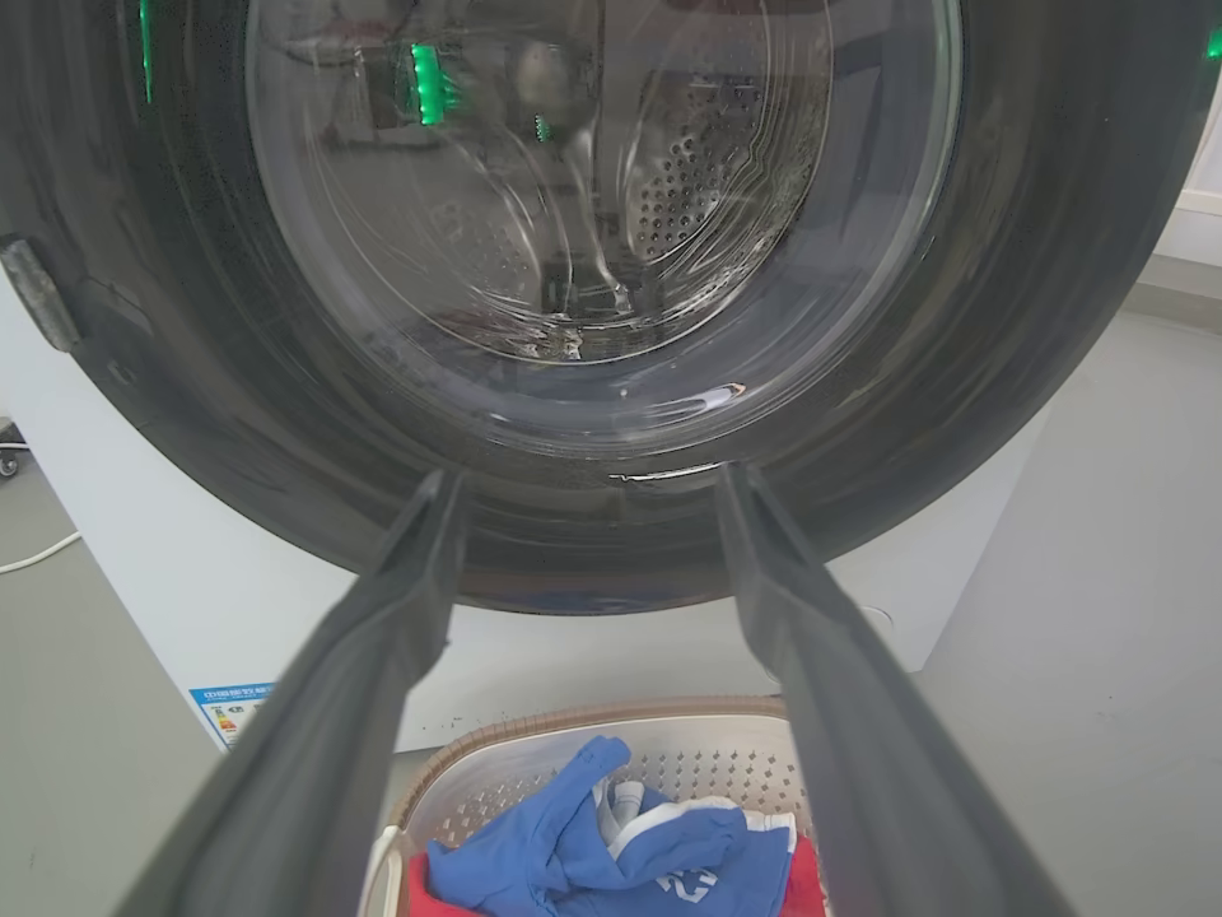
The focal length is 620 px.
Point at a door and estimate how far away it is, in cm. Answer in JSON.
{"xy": [1021, 317], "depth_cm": 30.5}
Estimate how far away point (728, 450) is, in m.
0.351
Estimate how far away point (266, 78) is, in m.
0.249
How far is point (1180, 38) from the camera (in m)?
0.233
